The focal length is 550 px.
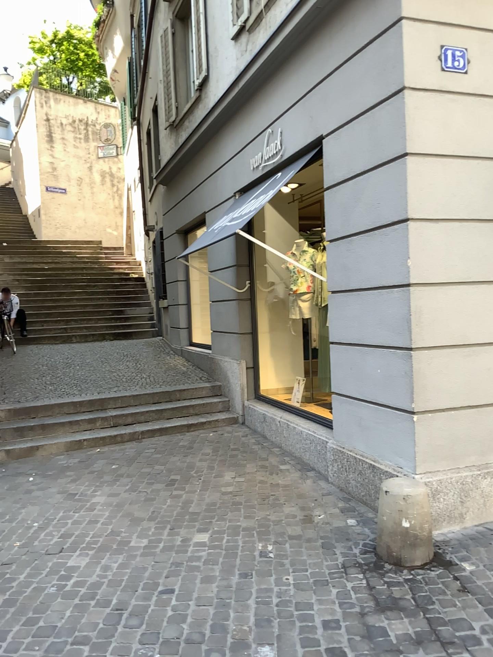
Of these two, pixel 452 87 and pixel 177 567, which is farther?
pixel 452 87

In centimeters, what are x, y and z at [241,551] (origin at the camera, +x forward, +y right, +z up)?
(332, -4, -137)

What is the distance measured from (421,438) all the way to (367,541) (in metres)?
0.73

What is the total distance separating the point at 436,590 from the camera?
2.83 m

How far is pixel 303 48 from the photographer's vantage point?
178 inches

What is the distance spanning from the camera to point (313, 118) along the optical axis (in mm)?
4445

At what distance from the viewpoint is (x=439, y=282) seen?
3510 mm

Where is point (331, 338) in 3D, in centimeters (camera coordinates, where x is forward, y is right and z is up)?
(432, 66, -10)

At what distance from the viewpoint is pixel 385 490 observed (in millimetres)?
3223

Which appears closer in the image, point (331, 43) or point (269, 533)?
point (269, 533)

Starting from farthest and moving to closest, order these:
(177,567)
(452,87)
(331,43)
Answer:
(331,43) → (452,87) → (177,567)

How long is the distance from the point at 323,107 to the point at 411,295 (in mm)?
1773

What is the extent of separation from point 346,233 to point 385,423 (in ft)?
4.61

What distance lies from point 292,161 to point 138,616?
3.78 m

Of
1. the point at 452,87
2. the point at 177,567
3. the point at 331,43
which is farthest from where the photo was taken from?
the point at 331,43

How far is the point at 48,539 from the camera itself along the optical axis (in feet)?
11.8

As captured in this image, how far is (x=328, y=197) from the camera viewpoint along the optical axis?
13.9 ft

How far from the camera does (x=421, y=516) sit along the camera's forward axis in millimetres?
3141

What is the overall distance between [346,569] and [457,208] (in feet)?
7.62

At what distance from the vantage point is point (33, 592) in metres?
2.98

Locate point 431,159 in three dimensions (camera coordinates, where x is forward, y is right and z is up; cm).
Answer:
(347, 117, 106)

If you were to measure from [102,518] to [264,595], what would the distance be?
1.53 metres
